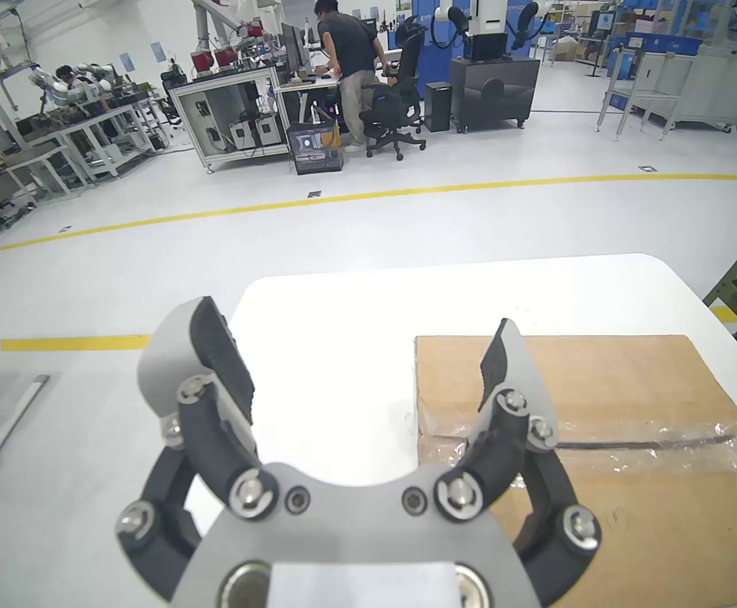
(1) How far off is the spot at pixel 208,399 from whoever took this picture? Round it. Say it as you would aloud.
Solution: eight centimetres
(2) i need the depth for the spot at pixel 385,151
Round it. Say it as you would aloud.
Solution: two hundred ninety-seven centimetres
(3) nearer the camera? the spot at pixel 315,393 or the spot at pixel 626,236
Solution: the spot at pixel 315,393
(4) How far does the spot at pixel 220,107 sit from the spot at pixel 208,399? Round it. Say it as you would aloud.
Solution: three hundred ninety centimetres
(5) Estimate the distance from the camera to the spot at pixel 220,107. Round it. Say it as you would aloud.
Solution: two hundred ninety-two centimetres
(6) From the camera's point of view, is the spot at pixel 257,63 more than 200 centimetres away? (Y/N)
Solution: Y
